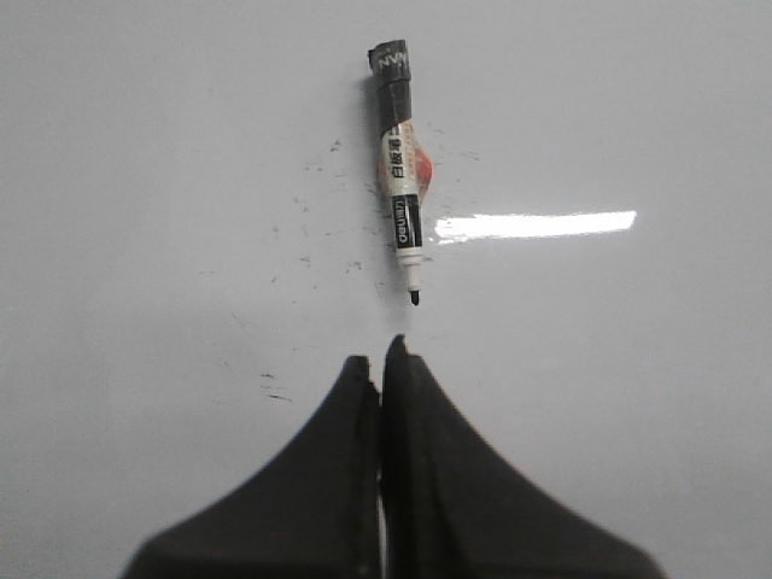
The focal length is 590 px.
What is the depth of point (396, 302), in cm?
33.4
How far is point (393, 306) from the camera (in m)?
0.334
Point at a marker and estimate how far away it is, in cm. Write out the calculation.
Position in the image: (405, 165)
Opposite edges: (392, 41), (418, 303)
Apparent size = √((418 − 392)² + (303 − 41)²) = 263 px
Actual size ≈ 13.6 cm
Distance = focal length × actual size ÷ apparent size = 590 × 13.6 ÷ 263 = 30.5 cm
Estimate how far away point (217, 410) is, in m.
0.335
